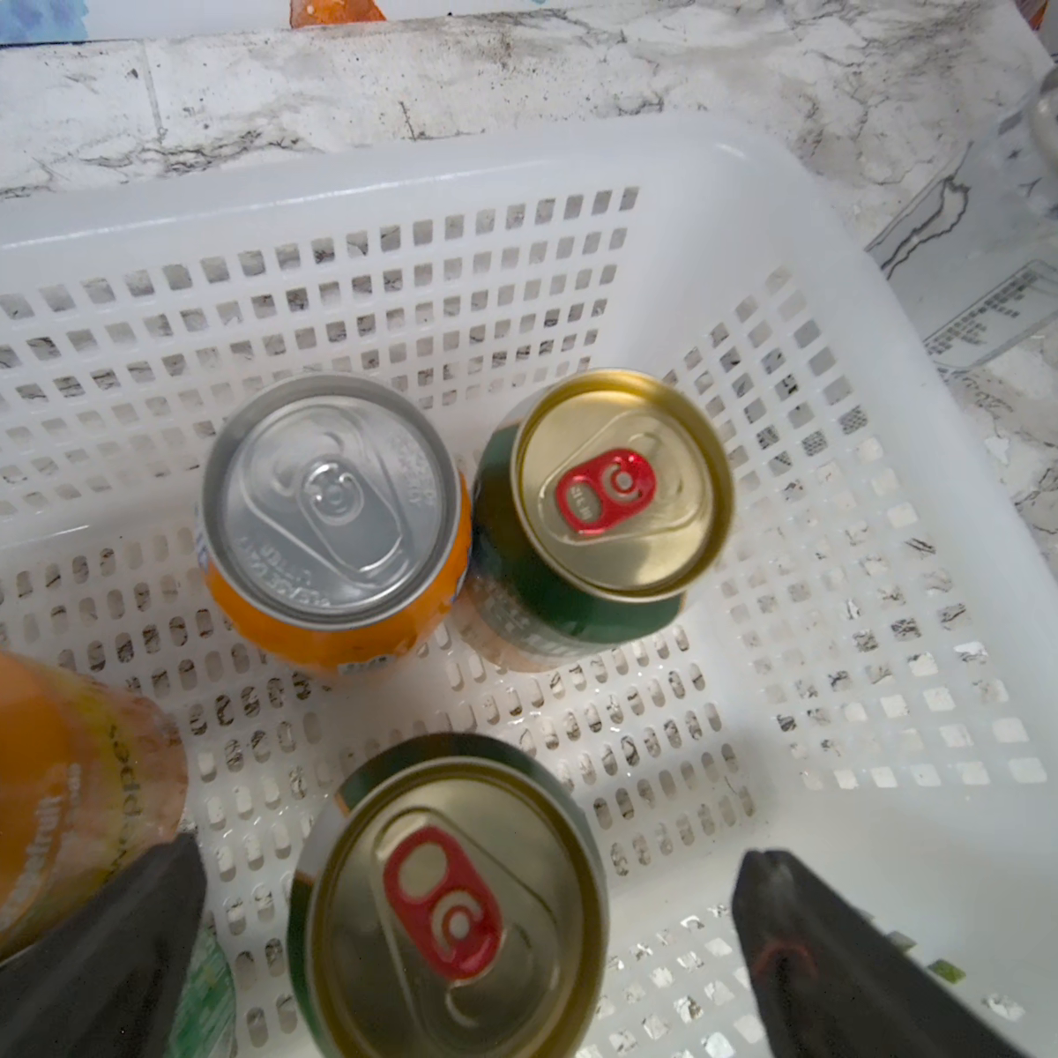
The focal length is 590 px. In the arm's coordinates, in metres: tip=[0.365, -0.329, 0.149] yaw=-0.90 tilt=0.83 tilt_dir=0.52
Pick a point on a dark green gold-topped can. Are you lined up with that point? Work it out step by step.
Dark green gold-topped can: pixel (451, 905)
Going straight down, the gripper lands at: (453, 861)
Gap right in the image: about -0.001 m
Gap up in the image: about -0.007 m
Image right, in the arm's axes = (cos(yaw), sin(yaw)) = (cos(-0.90), sin(-0.90)) = (0.622, -0.783)
Image up, in the arm's axes = (-sin(yaw), cos(yaw)) = (0.783, 0.622)
Move = gap right * image right + gap up * image up = -0.001 * (0.622, -0.783) + (-0.007) * (0.783, 0.622) = (-0.006, -0.004) m
Target = tip + move = (0.365, -0.329) + (-0.006, -0.004) = (0.359, -0.333) m
Length of the move = sqrt((-0.006)^2 + (-0.004)^2) = 0.007 m
Lined up (within 0.02 m)? 0.007 < 0.02, so yes
